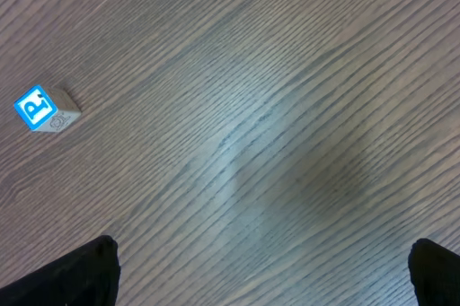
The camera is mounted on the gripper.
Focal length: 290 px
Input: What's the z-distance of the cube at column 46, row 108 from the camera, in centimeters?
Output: 24.9 centimeters
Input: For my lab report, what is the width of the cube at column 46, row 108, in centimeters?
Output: 4.1 centimeters
